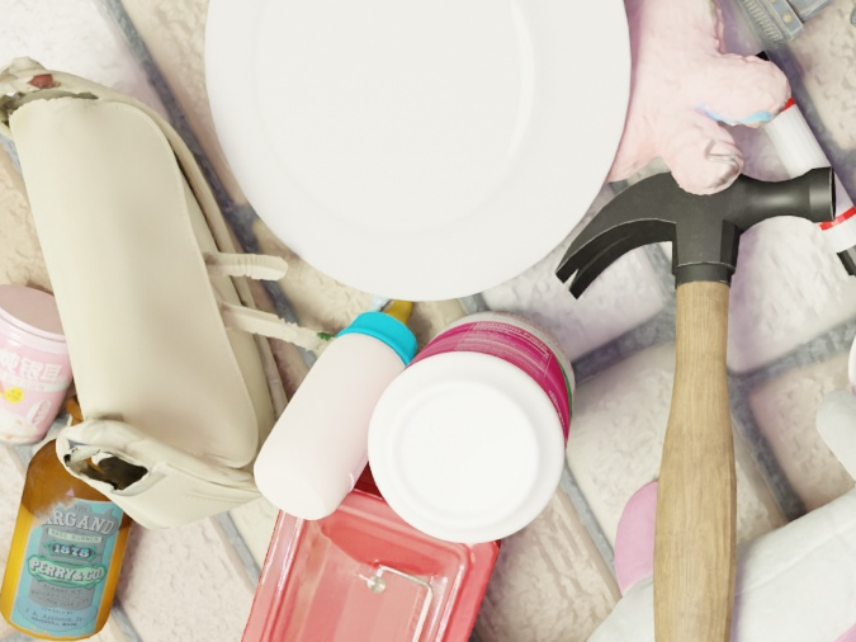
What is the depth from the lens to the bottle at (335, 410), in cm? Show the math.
Edge pixels: (407, 302), (281, 511)
True span parallel to the image plane ≈ 13.2 cm
Span in the image = √((407 − 281)² + (511 − 302)²) = 244 px
Focal length ≈ 1160 px
Depth = focal length × true span / span in the image = 1160 × 13.2 / 244 = 62.8 cm
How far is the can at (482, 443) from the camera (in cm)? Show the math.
Edge pixels: (469, 316), (469, 545)
True span parallel to the image plane ≈ 11.6 cm
Span in the image = 545 − 316 = 229 px
Depth = focal length × true span / span in the image = 1160 × 11.6 / 229 = 58.8 cm
